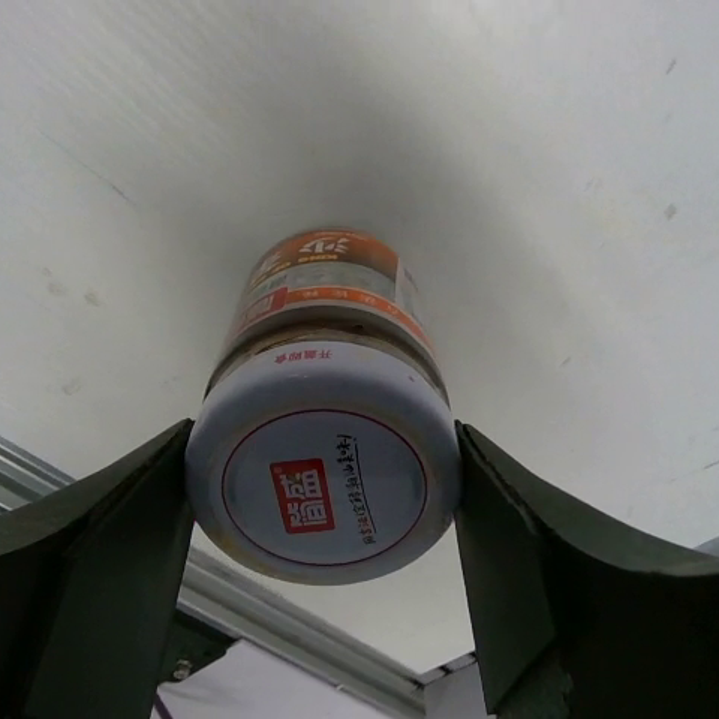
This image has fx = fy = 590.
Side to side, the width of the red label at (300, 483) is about 1.1 centimetres.
